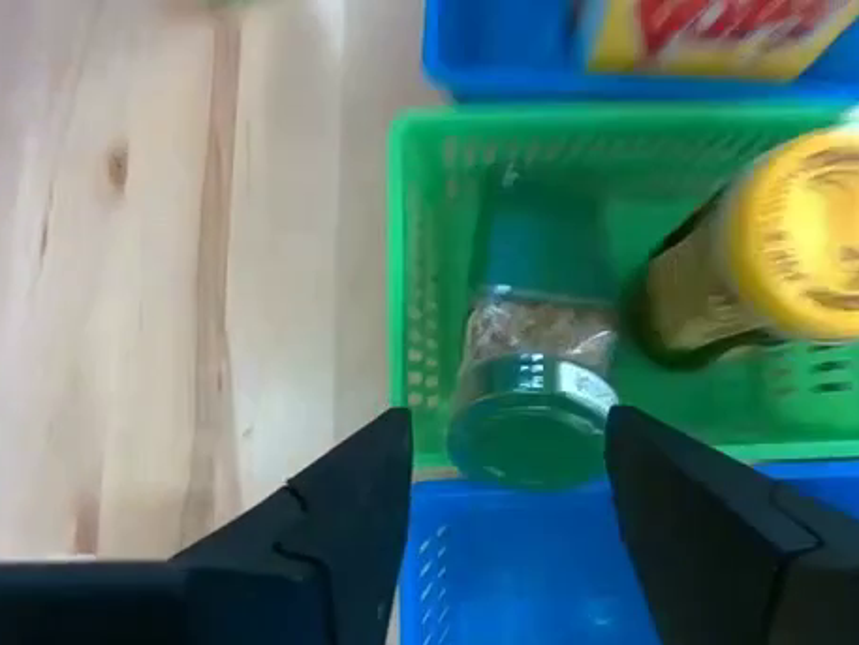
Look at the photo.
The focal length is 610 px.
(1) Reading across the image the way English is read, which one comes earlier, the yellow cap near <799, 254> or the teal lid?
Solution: the teal lid
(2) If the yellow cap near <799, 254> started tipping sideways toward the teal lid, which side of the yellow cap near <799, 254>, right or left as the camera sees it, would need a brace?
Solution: left
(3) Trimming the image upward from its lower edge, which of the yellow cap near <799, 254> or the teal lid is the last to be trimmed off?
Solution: the yellow cap
